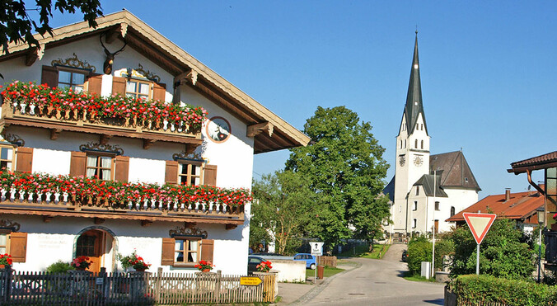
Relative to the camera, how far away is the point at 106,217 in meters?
22.7

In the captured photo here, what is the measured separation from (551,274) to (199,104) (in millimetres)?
14116

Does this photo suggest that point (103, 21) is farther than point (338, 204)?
No

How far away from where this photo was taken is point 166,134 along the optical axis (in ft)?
78.1

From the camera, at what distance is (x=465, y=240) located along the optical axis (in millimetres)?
23656

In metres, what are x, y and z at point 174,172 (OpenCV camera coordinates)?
(-3.91, 0.74, 24.95)

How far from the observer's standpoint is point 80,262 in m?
21.8

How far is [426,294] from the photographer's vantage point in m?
32.5

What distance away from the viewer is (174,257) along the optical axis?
81.1ft

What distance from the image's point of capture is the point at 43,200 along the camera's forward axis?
71.5ft

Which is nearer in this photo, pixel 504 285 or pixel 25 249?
pixel 504 285

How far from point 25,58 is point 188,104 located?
602cm

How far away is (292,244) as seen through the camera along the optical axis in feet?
148

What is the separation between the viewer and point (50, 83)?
2305 cm

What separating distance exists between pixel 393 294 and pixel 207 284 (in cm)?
1243

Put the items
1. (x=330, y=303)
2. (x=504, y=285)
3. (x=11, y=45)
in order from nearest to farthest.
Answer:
(x=504, y=285)
(x=11, y=45)
(x=330, y=303)

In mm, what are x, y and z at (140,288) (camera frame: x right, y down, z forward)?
(-4381, 4289, 21141)

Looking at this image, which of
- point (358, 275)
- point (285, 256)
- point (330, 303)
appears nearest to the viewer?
point (330, 303)

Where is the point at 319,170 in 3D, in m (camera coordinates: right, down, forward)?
(3.71, 1.57, 60.53)

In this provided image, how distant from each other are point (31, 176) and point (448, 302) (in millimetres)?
13839

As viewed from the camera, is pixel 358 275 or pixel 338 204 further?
pixel 338 204

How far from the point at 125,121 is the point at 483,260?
43.5 ft

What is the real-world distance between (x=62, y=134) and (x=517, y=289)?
50.6ft
